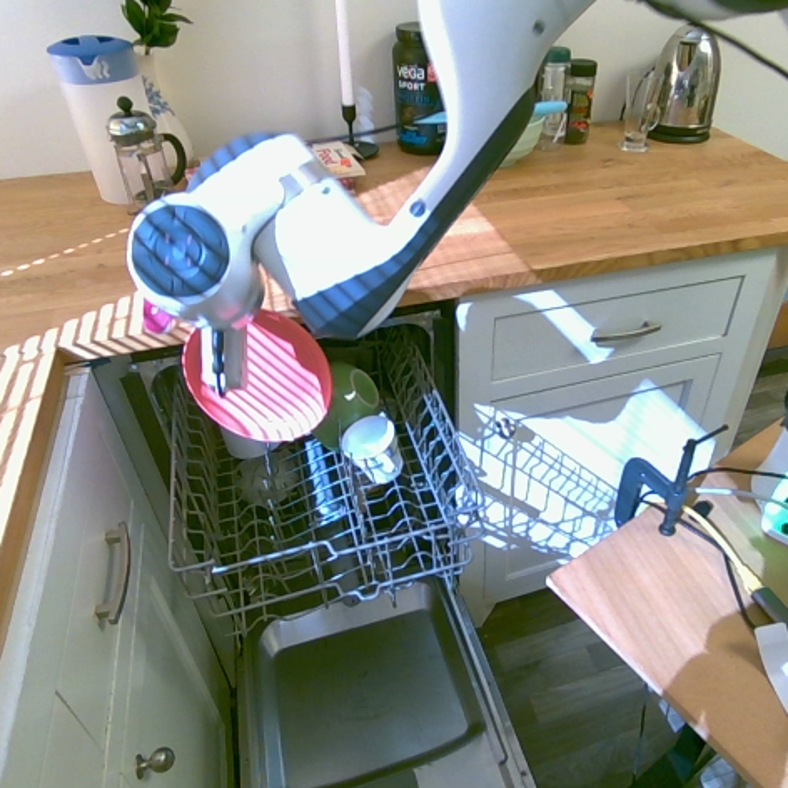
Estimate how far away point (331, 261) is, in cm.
51.4
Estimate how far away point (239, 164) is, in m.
0.501
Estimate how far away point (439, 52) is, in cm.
45.9
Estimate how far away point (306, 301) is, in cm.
52.9
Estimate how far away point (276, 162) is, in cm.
50.6
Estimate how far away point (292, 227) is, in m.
0.510
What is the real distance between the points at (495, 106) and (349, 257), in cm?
15.6
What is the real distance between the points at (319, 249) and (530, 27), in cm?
21.8
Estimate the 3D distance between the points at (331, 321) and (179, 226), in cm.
13.0
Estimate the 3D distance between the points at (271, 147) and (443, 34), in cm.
15.7
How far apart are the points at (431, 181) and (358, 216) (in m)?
0.074
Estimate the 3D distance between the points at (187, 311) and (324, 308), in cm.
10.2
